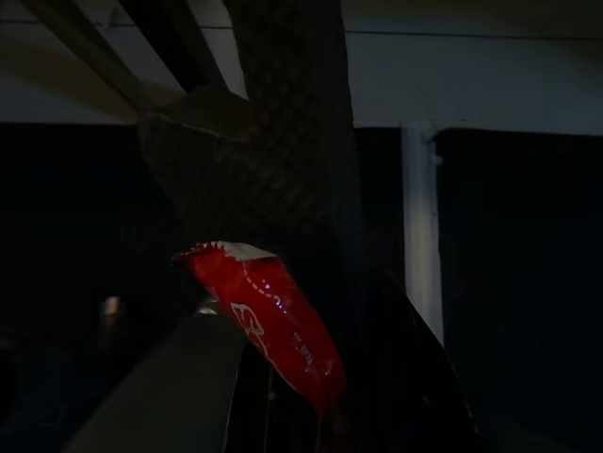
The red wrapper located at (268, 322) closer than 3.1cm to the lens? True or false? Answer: false
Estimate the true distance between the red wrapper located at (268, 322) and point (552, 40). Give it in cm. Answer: roughly 94.5cm
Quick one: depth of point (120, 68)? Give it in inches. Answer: roughly 18.9in
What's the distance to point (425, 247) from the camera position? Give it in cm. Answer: roughly 60.4cm
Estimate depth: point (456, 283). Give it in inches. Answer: roughly 23.4in
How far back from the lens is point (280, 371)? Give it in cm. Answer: roughly 6.2cm
